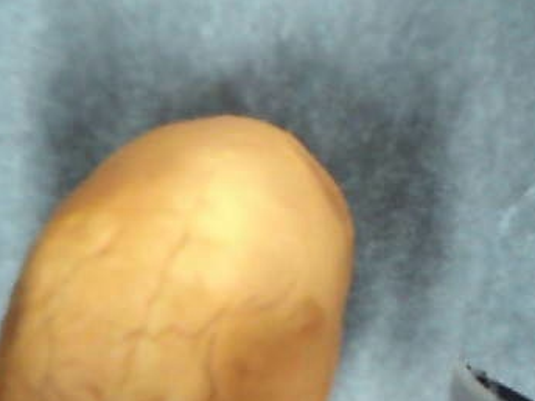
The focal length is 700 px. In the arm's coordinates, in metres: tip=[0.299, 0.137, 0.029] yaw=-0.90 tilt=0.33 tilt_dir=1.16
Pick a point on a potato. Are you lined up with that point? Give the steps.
Potato: at (159, 376)
Where the gripper would land: (221, 378)
Offset right in the image ≈ -0.001 m
Offset up in the image ≈ 0.013 m
Image right, in the arm's axes = (cos(yaw), sin(yaw)) = (cos(-0.90), sin(-0.90)) = (0.622, -0.783)
Image up, in the arm's axes = (-sin(yaw), cos(yaw)) = (0.783, 0.622)
Move = offset right × image right + offset up × image up = -0.001 × (0.622, -0.783) + 0.013 × (0.783, 0.622) = (0.010, 0.009) m
Target = tip + move = (0.299, 0.137) + (0.010, 0.009) = (0.309, 0.146) m
Length of the move = √(0.010² + 0.009²) = 0.013 m
Lined up (within 0.02 m)? 0.013 < 0.02, so yes
